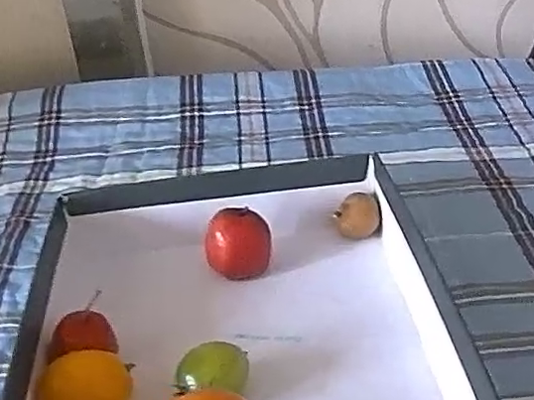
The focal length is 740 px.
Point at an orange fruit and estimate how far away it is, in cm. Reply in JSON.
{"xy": [83, 391], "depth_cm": 28.8}
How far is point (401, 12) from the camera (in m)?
0.643
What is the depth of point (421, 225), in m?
0.389
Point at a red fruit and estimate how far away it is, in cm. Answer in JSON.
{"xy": [239, 242], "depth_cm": 35.6}
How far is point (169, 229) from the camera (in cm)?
39.5
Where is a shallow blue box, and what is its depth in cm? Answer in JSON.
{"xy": [446, 320], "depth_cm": 27.8}
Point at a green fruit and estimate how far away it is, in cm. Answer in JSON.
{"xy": [212, 366], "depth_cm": 28.6}
